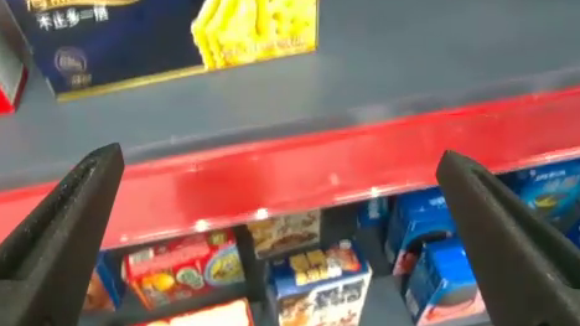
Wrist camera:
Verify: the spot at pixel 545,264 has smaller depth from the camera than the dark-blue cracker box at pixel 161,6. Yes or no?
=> Yes
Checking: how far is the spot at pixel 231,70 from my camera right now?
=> ~9.8 inches
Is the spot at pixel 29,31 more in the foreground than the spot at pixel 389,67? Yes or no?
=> Yes
